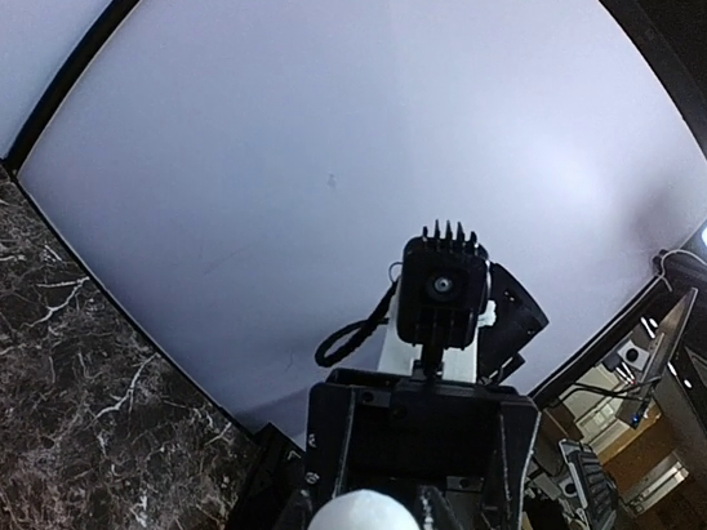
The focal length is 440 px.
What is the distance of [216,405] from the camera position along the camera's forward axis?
705 millimetres

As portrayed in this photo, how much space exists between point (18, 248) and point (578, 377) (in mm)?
954

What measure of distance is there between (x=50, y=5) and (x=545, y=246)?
879mm

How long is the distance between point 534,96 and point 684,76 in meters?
2.10

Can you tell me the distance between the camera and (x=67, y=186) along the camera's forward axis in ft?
2.32

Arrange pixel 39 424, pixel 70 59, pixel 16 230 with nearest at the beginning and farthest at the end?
pixel 39 424 → pixel 16 230 → pixel 70 59

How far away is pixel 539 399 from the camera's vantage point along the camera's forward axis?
0.71 meters

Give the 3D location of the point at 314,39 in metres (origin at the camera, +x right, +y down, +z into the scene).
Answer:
(-0.061, -0.352, 0.630)

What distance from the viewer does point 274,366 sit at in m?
0.74

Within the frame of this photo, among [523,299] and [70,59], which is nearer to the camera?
[523,299]

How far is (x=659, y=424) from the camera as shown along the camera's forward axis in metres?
4.82

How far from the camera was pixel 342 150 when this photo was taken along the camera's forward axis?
0.66m

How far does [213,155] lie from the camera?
26.71 inches

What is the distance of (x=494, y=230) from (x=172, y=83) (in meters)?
0.58

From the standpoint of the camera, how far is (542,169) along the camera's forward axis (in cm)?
64.2

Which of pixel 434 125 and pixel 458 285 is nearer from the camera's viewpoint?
pixel 458 285

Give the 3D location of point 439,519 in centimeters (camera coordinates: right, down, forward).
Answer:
(1.6, 4.8, 7.4)

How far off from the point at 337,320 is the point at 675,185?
0.64 metres

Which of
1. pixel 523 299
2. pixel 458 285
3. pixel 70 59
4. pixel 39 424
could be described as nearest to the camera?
pixel 458 285

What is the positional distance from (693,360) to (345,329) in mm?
5283

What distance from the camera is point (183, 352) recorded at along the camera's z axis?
75.1cm

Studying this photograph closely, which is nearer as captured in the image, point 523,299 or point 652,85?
point 523,299

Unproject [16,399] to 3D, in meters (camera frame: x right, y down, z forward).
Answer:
(-0.388, 0.152, 0.390)
